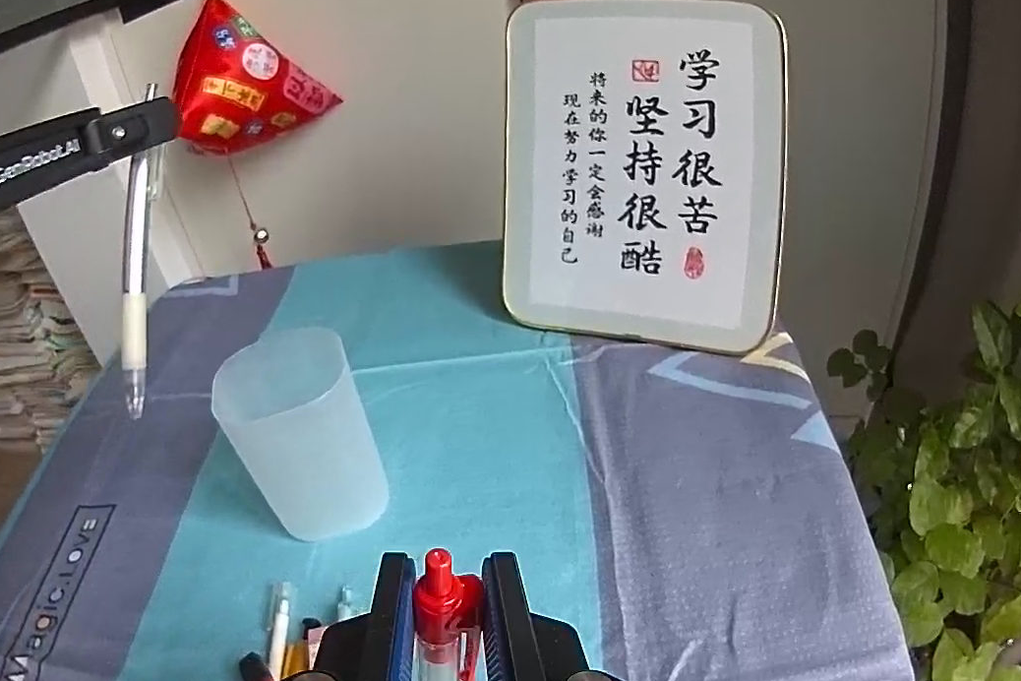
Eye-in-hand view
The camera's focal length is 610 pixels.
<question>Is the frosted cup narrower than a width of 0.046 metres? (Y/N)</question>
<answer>N</answer>
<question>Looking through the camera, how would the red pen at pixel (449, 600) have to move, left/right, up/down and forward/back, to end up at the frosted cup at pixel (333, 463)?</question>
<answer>Left by 0.056 metres, up by 0.013 metres, forward by 0.180 metres</answer>
